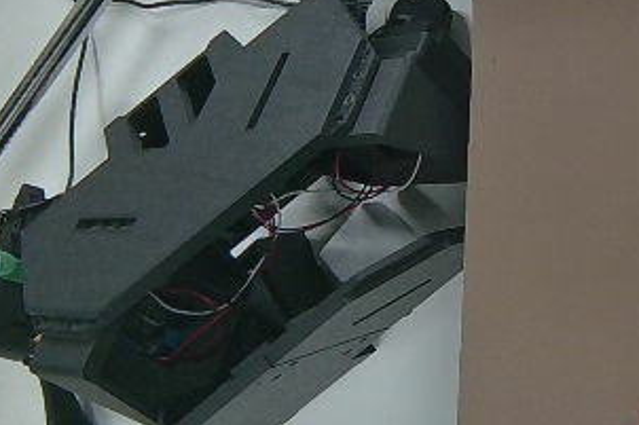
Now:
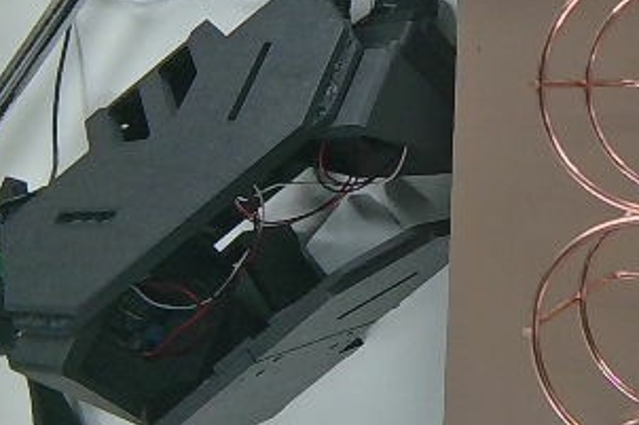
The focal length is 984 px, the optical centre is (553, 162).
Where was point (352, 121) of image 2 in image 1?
[369, 130]
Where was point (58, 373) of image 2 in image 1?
[77, 376]
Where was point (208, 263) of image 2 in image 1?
[224, 269]
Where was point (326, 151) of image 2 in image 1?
[342, 159]
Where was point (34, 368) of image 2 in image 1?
[54, 372]
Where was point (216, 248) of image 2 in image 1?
[232, 254]
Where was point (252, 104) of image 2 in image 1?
[271, 113]
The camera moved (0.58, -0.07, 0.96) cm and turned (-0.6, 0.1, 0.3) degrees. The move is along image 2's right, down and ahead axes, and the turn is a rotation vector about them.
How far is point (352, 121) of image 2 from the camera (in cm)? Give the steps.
Same point in image 1: (369, 130)
Lens distortion: small
With the camera's turn undone = (369, 130) rotated by (0.6, -0.1, -0.3) degrees = (367, 121)
Shift in x = 367 − 352 = 15 px
Pixels from centre = 367 − 553 = -186 px
Depth = (focal length × move right − pixels from centre × move ahead) ÷ shift = (984 × 0.58 − (-186) × 0.96) ÷ 15 = (570.72 − (-178.56)) ÷ 15 = 749.28 ÷ 15 = 50.0 cm
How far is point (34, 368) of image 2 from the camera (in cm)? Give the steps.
Same point in image 1: (54, 372)
Lens distortion: small
With the camera's turn undone = (54, 372) rotated by (0.6, -0.1, -0.3) degrees = (54, 364)
Shift in x = 54 − 34 = 20 px
Pixels from centre = 54 − 553 = -499 px
Depth = (focal length × move right − pixels from centre × move ahead) ÷ shift = (984 × 0.58 − (-499) × 0.96) ÷ 20 = (570.72 − (-479.04)) ÷ 20 = 1049.76 ÷ 20 = 52.5 cm
